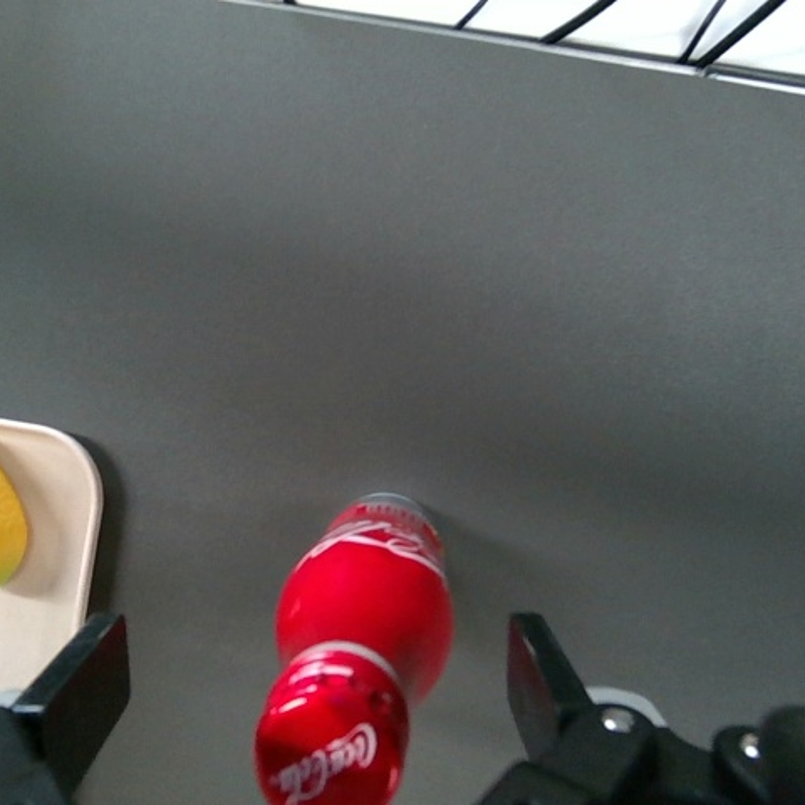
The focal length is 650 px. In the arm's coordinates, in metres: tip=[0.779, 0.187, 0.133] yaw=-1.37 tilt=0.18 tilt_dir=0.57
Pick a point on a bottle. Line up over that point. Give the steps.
Bottle: pixel (359, 646)
Going straight down, the gripper lands at: (311, 625)
Error right in the image ≈ 0.013 m
Error up in the image ≈ 0.003 m
Image right, in the arm's axes = (cos(yaw), sin(yaw)) = (cos(-1.37), sin(-1.37)) = (0.199, -0.980)
Image up, in the arm's axes = (-sin(yaw), cos(yaw)) = (0.980, 0.199)
Move = error right × image right + error up × image up = 0.013 × (0.199, -0.980) + 0.003 × (0.980, 0.199) = (0.006, -0.012) m
Target = tip + move = (0.779, 0.187) + (0.006, -0.012) = (0.785, 0.175) m
Length of the move = √(0.006² + (-0.012)²) = 0.013 m
Already lined up (within 0.02 m)? 0.013 < 0.02, so yes
